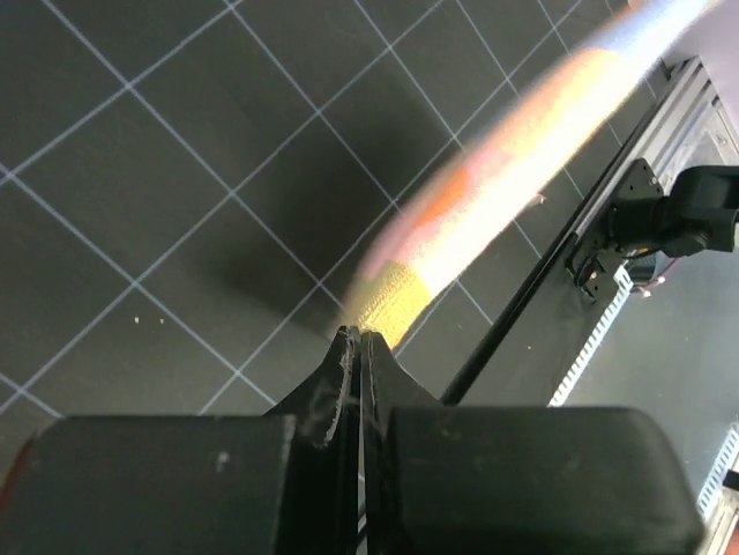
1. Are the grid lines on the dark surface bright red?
No, the grid lines are a pale grey.
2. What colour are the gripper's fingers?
The gripper's fingers are black.
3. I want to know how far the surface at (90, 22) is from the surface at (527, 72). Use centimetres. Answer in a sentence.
Between the surface at (90, 22) and the surface at (527, 72), the distance is 43 cm.
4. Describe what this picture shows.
A robot gripper holds the end of a blurry, multicoloured piece of cloth above a dark surface marked with a grid, with metal framing and black equipment off to the right.
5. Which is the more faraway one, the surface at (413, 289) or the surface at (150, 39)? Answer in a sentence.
Given the surface at (413, 289) and the surface at (150, 39), the farther one from the lens is the surface at (150, 39).
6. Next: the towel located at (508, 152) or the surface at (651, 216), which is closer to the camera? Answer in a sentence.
Of the towel located at (508, 152) and the surface at (651, 216), the lower depth value goes to the towel located at (508, 152).
